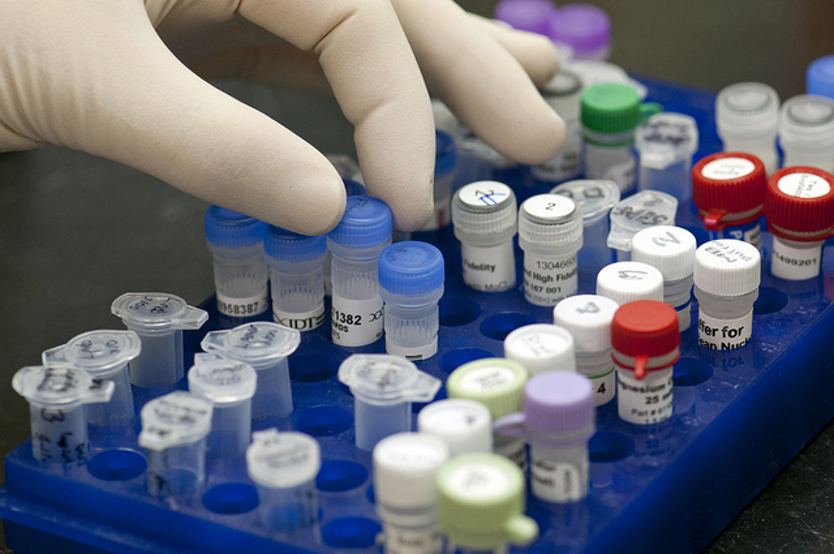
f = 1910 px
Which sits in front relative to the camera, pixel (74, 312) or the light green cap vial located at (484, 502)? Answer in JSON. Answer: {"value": "light green cap vial located at (484, 502)"}
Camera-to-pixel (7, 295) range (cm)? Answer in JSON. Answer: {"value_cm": 43.2}
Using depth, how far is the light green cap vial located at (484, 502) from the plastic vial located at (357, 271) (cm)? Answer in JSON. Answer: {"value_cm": 8.4}
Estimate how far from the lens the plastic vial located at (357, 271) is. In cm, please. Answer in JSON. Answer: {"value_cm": 37.3}
